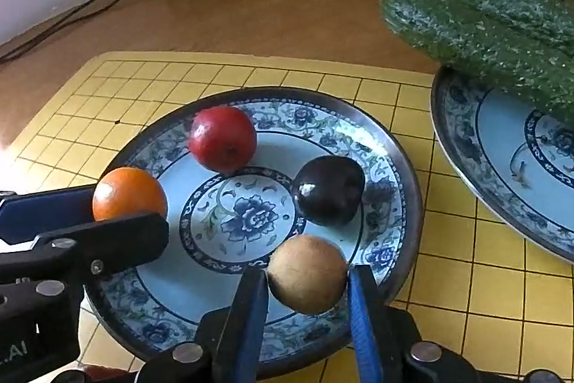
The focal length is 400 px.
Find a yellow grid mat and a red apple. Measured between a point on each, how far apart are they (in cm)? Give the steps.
Yellow grid mat: at (534, 355), depth ≈ 11.9 cm
Red apple: at (223, 138), depth ≈ 16.9 cm
Gap across the image ≈ 14.7 cm
Depth gap = 16.9 - 11.9 = 5.0 cm
Straight-line distance = sqrt(gap across the image^2 + depth gap^2) = sqrt(14.7^2 + 5.0^2) = 15.5 cm
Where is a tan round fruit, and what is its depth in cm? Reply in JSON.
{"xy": [309, 274], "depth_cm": 11.1}
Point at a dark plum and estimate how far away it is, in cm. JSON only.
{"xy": [330, 188], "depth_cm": 14.8}
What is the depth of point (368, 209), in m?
0.163
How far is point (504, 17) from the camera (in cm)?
20.1
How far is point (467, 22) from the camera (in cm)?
17.7
